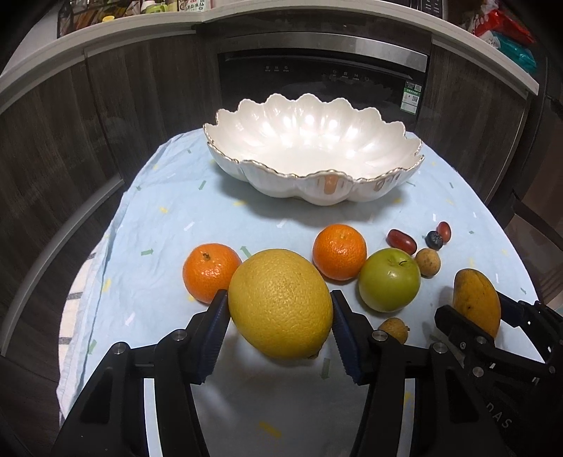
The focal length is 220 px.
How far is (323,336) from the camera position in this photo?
0.093m

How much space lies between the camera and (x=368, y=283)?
0.137 metres

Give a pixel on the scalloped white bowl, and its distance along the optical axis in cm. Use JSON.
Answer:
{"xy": [267, 176], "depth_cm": 17.1}

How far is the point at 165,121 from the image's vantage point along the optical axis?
47.7cm

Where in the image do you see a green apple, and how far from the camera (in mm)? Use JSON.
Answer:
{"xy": [390, 280], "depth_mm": 128}

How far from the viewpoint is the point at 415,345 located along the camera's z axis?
12.9 cm

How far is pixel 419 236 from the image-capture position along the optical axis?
203mm

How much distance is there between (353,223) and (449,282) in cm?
12.2

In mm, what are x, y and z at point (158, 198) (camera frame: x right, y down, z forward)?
(-152, -52, 239)

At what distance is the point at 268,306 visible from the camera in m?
0.090

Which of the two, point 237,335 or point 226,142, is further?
point 226,142

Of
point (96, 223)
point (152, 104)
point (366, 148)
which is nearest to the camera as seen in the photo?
point (366, 148)

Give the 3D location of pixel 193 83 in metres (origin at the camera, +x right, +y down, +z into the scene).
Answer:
(-0.262, -0.475, 0.492)

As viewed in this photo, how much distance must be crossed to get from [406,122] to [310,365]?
0.583 m

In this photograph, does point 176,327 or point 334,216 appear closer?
point 176,327

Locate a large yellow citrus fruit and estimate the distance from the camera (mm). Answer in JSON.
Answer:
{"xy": [280, 304], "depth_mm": 89}

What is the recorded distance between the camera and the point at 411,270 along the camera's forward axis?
0.428ft

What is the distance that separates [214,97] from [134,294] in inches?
26.82

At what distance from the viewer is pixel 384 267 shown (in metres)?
0.132

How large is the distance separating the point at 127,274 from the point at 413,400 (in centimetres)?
26.4

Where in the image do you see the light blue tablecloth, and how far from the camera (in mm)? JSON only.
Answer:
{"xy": [176, 197], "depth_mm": 240}
